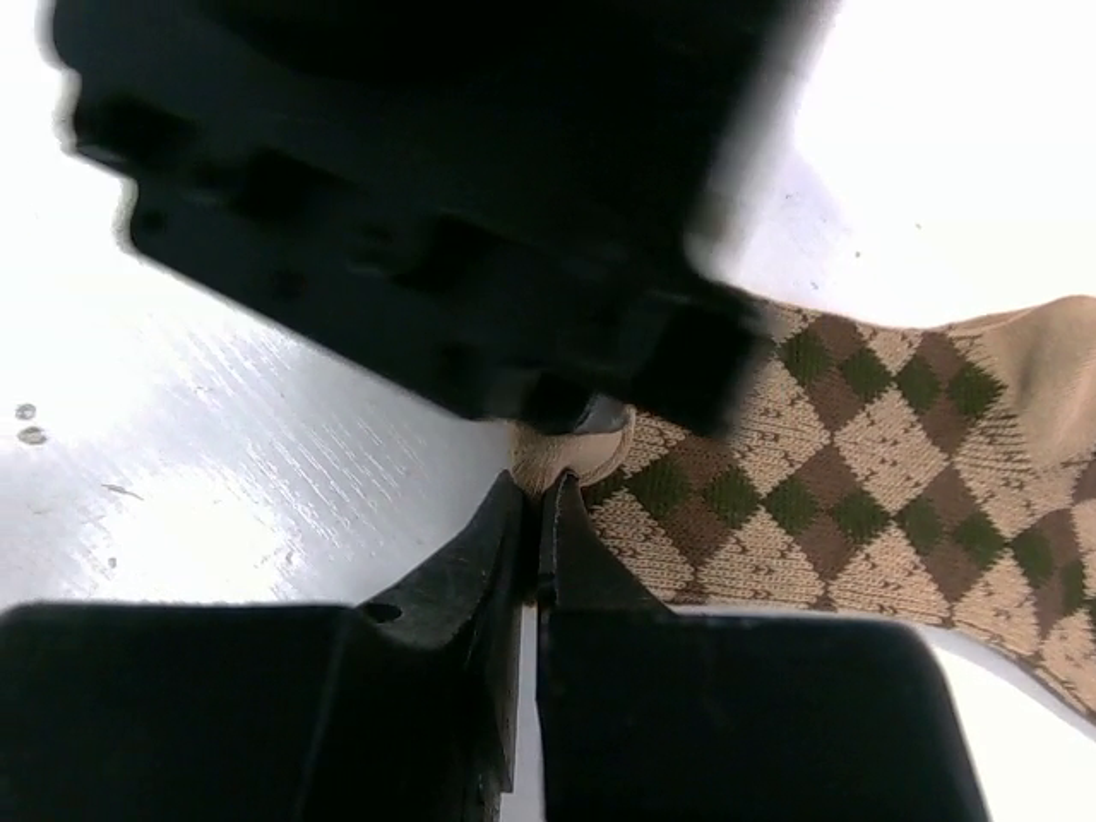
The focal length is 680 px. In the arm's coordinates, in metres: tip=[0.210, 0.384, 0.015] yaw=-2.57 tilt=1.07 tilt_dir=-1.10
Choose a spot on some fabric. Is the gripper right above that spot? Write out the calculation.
Fabric: pixel (903, 475)
Spot straight below the gripper: (537, 490)
Gap right in the picture ≈ 0.093 m
Gap up in the picture ≈ 0.006 m
Picture right, in the arm's axes = (cos(yaw), sin(yaw)) = (cos(-2.57), sin(-2.57)) = (-0.841, -0.541)
Picture up, in the arm's axes = (-sin(yaw), cos(yaw)) = (0.541, -0.841)
Move = gap right × picture right + gap up × picture up = 0.093 × (-0.841, -0.541) + 0.006 × (0.541, -0.841) = (-0.075, -0.055) m
Goal = tip + move = (0.210, 0.384) + (-0.075, -0.055) = (0.135, 0.329) m
Distance to move = √((-0.075)² + (-0.055)²) = 0.093 m
Lined up (within 0.02 m)? 0.093 ≥ 0.02, so no
